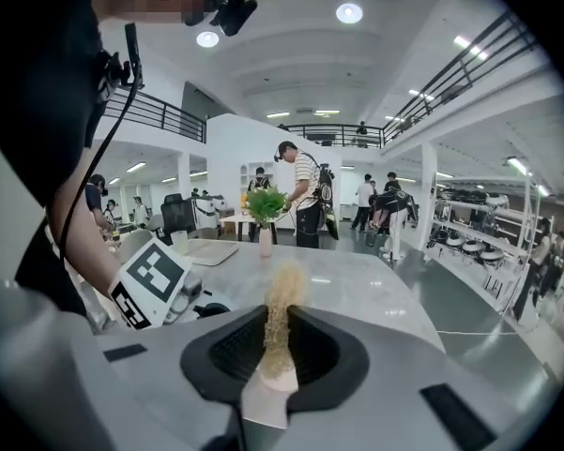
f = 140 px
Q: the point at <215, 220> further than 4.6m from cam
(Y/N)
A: N
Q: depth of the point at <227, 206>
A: 3.65m
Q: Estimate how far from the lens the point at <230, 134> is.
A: 3.40m
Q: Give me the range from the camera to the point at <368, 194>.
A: 3.56m
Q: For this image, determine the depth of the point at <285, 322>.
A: 0.09m
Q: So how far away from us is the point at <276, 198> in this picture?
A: 0.50m
